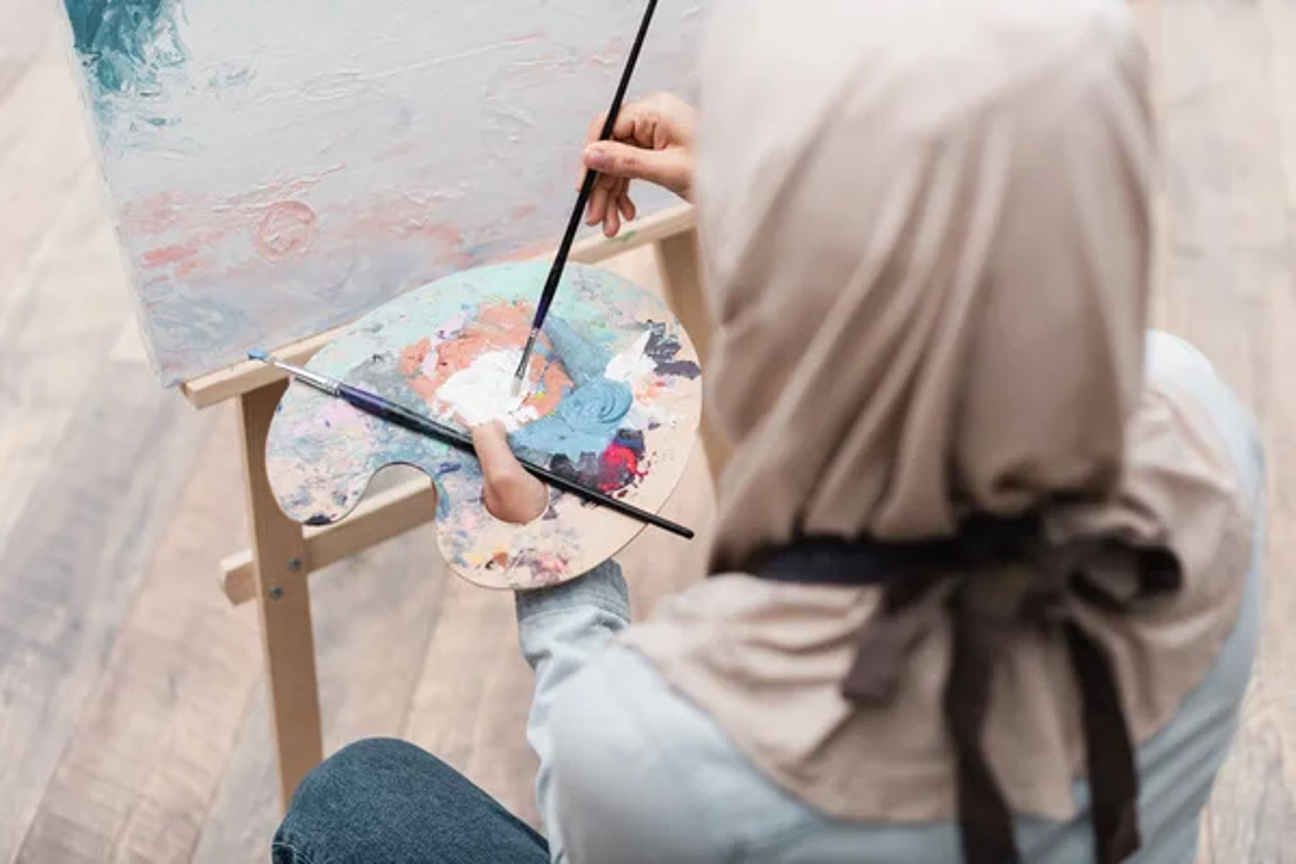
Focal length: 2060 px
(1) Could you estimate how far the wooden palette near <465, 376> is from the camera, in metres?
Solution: 1.32m
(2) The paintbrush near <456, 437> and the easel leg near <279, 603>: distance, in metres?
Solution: 0.31m
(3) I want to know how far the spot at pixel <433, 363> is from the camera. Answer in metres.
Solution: 1.32m
